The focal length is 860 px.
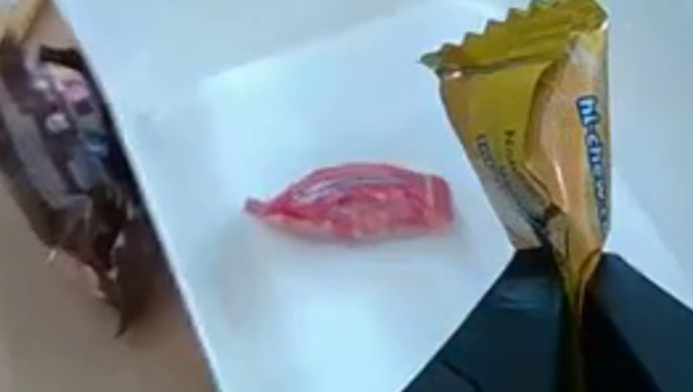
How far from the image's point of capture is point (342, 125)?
0.901 feet

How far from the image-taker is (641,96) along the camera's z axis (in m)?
0.230

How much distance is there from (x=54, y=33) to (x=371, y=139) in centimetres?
11.4

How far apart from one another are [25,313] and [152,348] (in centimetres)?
3.7

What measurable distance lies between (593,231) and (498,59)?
0.024 meters

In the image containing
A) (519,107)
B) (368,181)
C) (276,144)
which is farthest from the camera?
(276,144)

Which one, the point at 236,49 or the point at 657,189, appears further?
the point at 236,49

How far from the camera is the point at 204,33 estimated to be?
270mm

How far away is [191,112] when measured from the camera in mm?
279

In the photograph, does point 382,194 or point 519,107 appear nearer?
point 519,107

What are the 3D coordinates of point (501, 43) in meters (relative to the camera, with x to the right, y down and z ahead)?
(0.019, -0.019, 0.103)

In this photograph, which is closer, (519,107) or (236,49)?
(519,107)

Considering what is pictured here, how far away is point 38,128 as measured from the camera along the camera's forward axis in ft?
0.843

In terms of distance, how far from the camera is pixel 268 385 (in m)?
0.234

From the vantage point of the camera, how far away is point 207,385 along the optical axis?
0.242 metres

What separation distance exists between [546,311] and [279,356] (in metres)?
0.161

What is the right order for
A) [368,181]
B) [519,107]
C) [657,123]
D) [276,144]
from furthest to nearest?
[276,144], [368,181], [657,123], [519,107]

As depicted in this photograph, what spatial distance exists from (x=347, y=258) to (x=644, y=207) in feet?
0.293

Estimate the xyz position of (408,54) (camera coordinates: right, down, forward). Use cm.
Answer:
(2.1, -4.7, 28.6)

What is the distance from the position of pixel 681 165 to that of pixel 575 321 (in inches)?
5.78

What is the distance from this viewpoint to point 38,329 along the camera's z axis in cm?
25.3

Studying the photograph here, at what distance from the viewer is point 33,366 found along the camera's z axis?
0.813 feet

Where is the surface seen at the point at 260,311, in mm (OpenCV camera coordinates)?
(-22, 31, 244)
